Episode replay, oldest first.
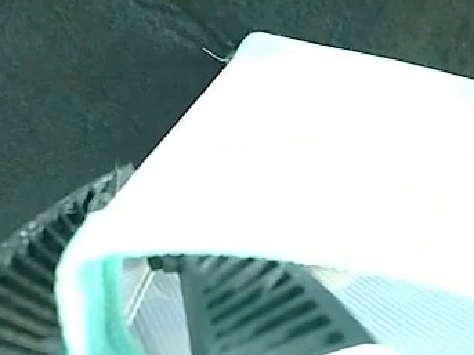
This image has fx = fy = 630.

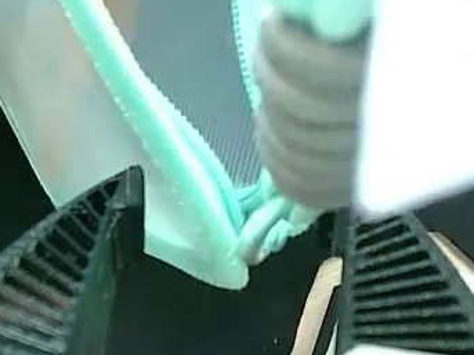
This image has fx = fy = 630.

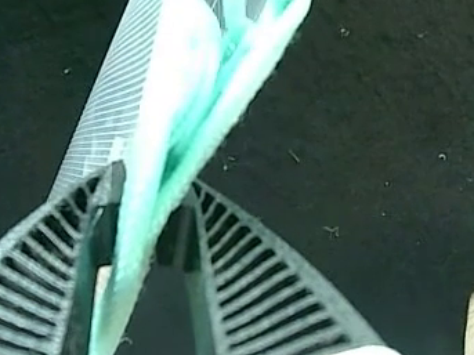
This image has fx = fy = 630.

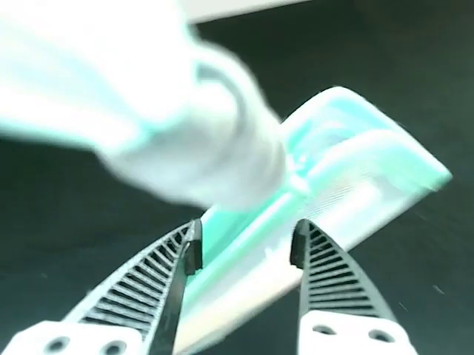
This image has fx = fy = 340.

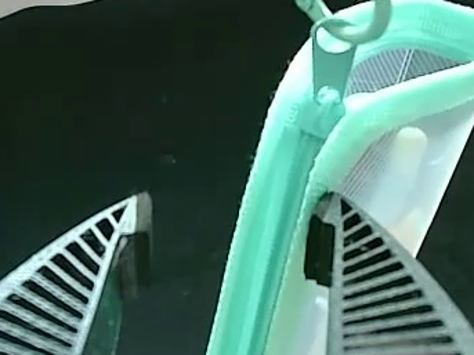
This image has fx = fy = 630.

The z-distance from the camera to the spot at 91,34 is 49.3 centimetres.
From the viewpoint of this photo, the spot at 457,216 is 38.9 centimetres away.
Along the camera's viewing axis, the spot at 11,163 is 48.4 centimetres out.
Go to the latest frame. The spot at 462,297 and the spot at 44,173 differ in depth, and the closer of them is the spot at 462,297.
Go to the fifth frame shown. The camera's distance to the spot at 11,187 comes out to 48.3 centimetres.
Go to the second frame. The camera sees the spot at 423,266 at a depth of 10.1 centimetres.
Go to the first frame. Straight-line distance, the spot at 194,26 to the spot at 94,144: 6.2 centimetres.
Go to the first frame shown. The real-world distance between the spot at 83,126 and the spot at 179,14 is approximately 6.0 centimetres.
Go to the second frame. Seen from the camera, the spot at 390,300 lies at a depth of 9.7 centimetres.
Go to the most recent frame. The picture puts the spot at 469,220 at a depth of 38.4 centimetres.
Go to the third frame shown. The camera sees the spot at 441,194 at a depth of 32.1 centimetres.
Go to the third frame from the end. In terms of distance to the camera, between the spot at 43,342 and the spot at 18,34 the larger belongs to the spot at 18,34.
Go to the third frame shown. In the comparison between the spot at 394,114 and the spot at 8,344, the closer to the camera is the spot at 8,344.
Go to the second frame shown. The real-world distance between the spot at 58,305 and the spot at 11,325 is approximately 0.7 centimetres.
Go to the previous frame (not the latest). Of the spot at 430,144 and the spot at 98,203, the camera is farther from the spot at 98,203.
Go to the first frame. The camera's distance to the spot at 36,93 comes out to 24.5 centimetres.
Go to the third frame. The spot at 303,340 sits 9.1 centimetres from the camera.
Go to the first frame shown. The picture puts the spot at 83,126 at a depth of 24.7 centimetres.
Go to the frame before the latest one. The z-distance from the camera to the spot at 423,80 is 34.2 centimetres.
